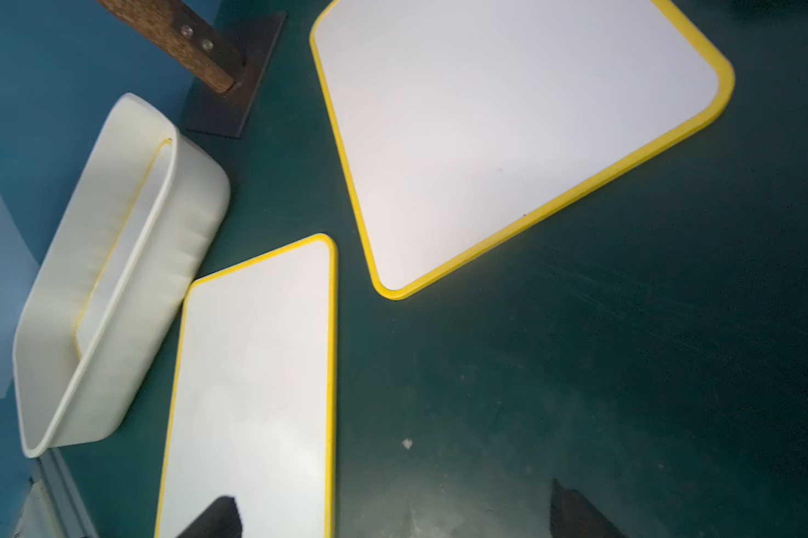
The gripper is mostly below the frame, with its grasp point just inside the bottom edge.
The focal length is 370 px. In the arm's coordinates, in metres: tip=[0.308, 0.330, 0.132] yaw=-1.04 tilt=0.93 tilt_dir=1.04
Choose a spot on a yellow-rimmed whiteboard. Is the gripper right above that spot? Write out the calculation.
Yellow-rimmed whiteboard: pixel (497, 103)
Going straight down, the gripper lands at: (515, 482)
Offset right in the image ~ 0.013 m (as if seen from straight overhead; perspective puts the point's pixel left of the landing spot)
Offset up in the image ~ 0.215 m
Image right, in the arm's axes = (cos(yaw), sin(yaw)) = (cos(-1.04), sin(-1.04)) = (0.506, -0.862)
Image up, in the arm's axes = (-sin(yaw), cos(yaw)) = (0.862, 0.506)
Move = offset right * image right + offset up * image up = 0.013 * (0.506, -0.862) + 0.215 * (0.862, 0.506) = (0.192, 0.098) m
New position = tip + move = (0.308, 0.330) + (0.192, 0.098) = (0.500, 0.428) m
Length of the move = sqrt(0.192**2 + 0.098**2) = 0.216 m
Lined up (within 0.02 m)? 0.216 >= 0.02, so no
